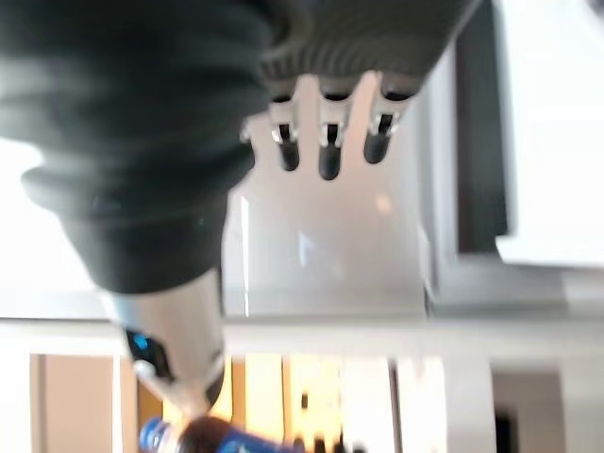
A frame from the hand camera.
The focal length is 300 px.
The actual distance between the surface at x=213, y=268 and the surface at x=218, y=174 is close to 28 mm.
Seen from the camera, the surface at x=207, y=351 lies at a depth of 96 mm.
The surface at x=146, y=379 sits 98 mm from the camera.
